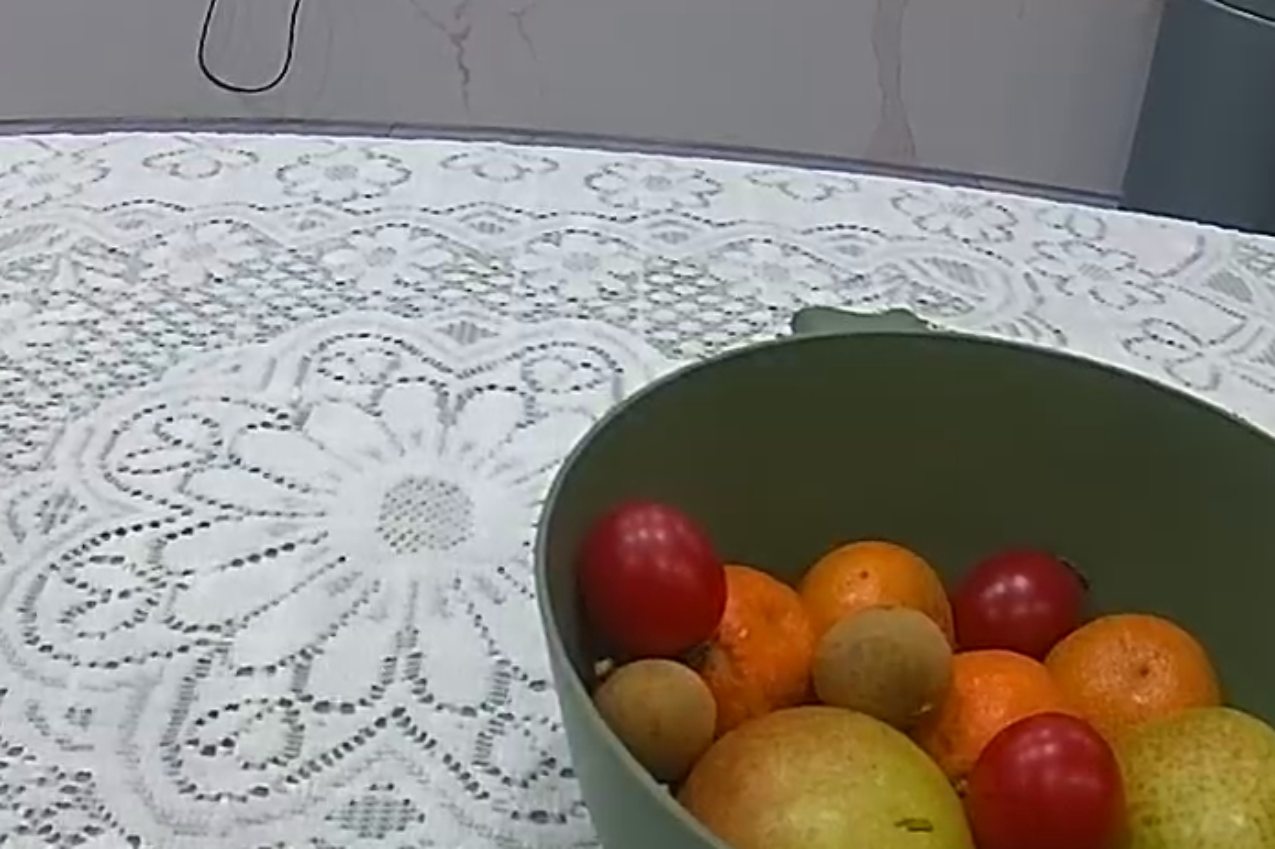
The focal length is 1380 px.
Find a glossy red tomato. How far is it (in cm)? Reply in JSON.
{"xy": [648, 573], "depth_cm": 26.5}
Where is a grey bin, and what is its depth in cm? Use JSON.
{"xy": [1250, 59], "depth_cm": 139.0}
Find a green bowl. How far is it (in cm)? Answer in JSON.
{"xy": [964, 450], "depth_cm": 33.0}
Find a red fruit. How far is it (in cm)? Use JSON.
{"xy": [1046, 789], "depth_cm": 23.2}
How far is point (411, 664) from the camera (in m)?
0.341
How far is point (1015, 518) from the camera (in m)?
0.335
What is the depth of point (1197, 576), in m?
0.313
